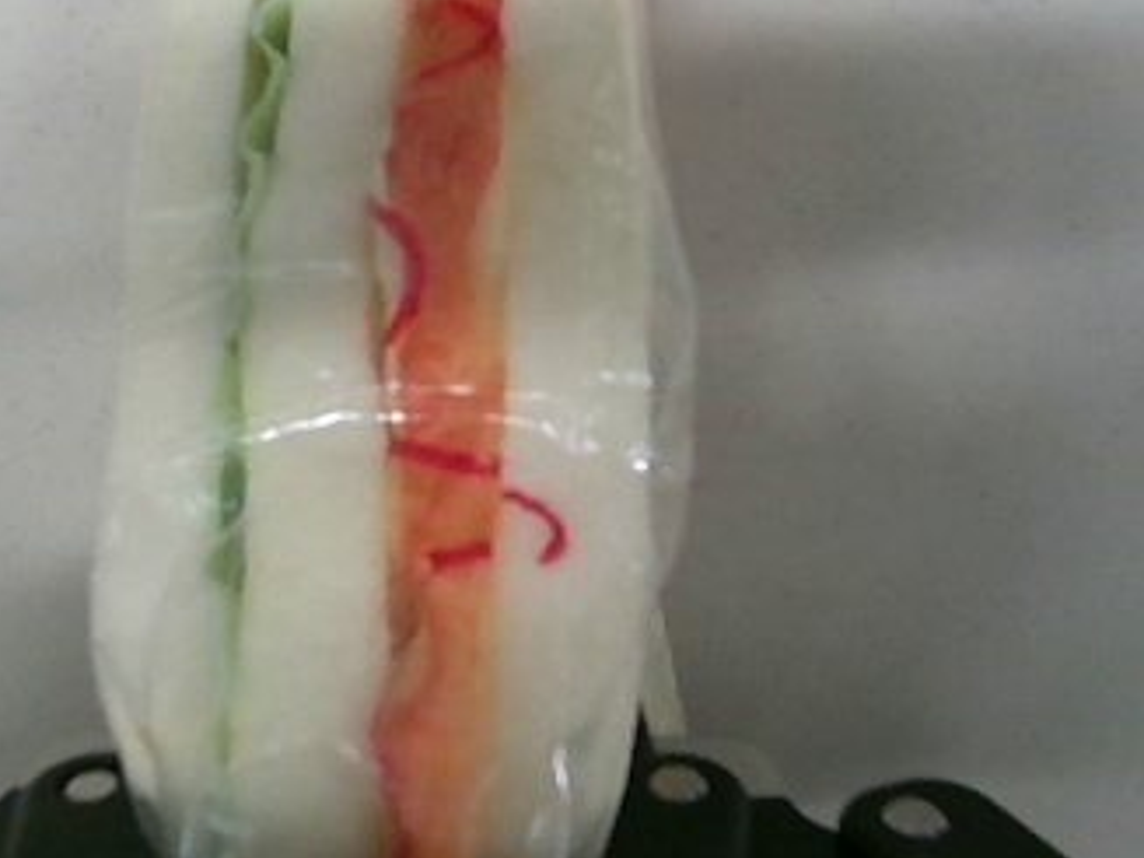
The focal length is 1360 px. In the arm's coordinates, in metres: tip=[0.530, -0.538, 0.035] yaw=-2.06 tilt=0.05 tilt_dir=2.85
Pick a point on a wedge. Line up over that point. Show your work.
Wedge: pixel (407, 393)
Going straight down, the gripper lands at: (452, 555)
Error right in the image ≈ 0.001 m
Error up in the image ≈ 0.051 m
Image right, in the arm's axes = (cos(yaw), sin(yaw)) = (cos(-2.06), sin(-2.06)) = (-0.470, -0.883)
Image up, in the arm's axes = (-sin(yaw), cos(yaw)) = (0.883, -0.470)
Move = error right × image right + error up × image up = 0.001 × (-0.470, -0.883) + 0.051 × (0.883, -0.470) = (0.045, -0.025) m
Target = tip + move = (0.530, -0.538) + (0.045, -0.025) = (0.575, -0.563) m
Length of the move = √(0.045² + (-0.025)²) = 0.051 m
Lined up before moving (within 0.02 m)? 0.051 ≥ 0.02, so no
